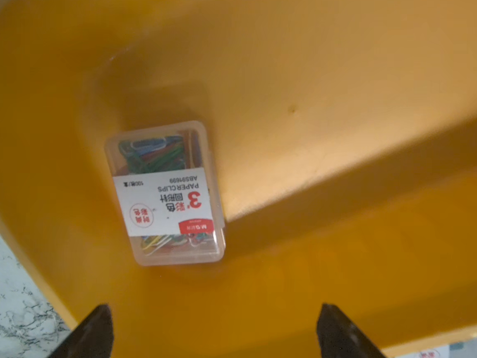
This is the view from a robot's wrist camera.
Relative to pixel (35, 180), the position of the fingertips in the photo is lower.
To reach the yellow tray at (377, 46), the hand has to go right.
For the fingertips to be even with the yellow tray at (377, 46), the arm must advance 6.9 cm.
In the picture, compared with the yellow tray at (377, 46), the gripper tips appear lower.
